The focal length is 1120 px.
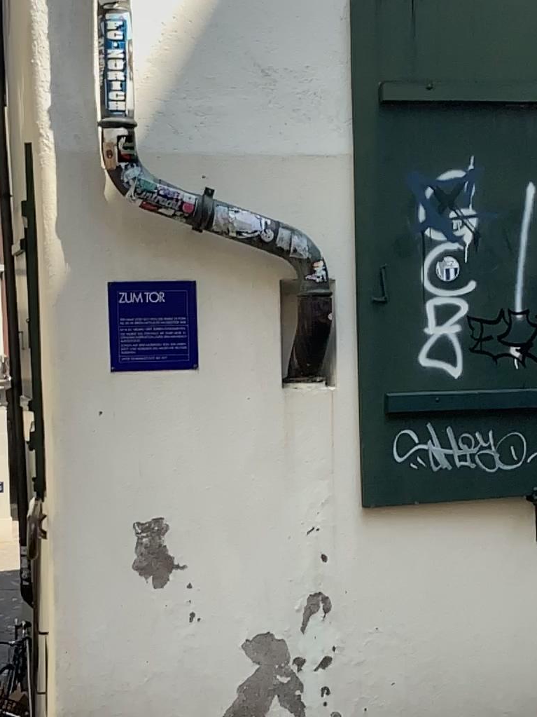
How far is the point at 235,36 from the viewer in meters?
3.57

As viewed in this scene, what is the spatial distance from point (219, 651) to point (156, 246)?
130cm

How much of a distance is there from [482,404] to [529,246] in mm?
548

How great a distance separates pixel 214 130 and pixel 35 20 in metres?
0.63

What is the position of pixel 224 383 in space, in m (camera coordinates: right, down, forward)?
(-0.14, 0.08, 3.58)

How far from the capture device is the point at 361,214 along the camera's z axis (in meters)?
3.66

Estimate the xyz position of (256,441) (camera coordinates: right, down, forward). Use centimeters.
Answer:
(-4, 27, 360)

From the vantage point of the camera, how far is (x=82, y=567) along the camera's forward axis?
11.4 feet

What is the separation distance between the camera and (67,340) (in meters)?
3.44

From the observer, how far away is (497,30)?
3729 millimetres

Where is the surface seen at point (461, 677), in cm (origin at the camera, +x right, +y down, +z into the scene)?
(66, 109, 381)

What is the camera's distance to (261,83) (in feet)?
11.8

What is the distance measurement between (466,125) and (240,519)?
4.87ft

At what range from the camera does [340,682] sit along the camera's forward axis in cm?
368

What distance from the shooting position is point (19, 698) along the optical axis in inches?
181

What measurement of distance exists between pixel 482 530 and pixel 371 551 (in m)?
0.41

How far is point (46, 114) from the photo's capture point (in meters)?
3.42
